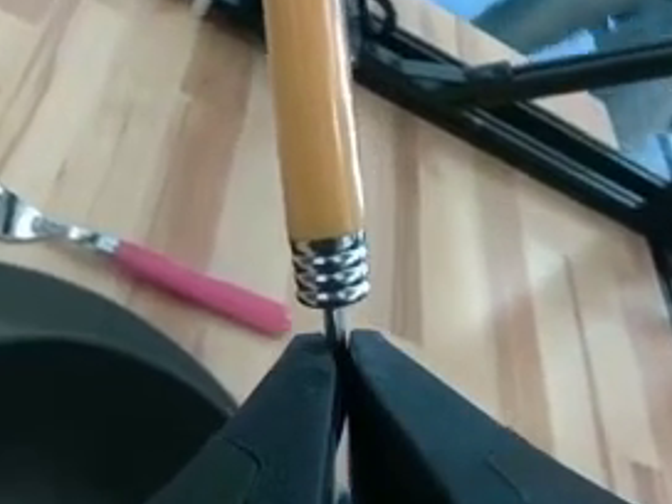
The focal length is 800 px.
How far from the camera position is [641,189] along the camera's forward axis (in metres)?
0.684

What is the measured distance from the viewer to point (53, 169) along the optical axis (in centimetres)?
38.6

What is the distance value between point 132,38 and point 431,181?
0.736ft

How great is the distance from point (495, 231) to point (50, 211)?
1.043 ft

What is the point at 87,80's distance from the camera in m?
0.437

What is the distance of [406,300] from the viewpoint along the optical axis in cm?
47.5

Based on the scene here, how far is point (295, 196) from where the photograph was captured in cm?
9.4

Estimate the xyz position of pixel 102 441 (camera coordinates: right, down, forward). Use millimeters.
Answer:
(-77, 62, 260)

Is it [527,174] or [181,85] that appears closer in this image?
[181,85]

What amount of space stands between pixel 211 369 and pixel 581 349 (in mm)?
279

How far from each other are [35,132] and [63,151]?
0.056ft

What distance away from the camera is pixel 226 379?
1.216 ft

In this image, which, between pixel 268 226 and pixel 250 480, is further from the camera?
pixel 268 226

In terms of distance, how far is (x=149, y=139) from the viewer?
43.5cm

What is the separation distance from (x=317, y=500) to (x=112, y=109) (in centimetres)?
40.2

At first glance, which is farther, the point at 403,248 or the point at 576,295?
the point at 576,295

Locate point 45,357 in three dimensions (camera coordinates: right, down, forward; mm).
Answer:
(-89, 32, 240)

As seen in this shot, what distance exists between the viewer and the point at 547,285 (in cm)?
56.8

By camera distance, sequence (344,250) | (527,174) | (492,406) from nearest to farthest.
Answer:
(344,250), (492,406), (527,174)

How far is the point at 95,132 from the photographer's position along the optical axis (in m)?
0.416

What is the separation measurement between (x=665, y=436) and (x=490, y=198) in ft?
0.638

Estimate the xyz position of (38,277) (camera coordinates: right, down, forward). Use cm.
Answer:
(-12.2, 1.1, 31.9)

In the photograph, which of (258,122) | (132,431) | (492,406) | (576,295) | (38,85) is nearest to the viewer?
(132,431)
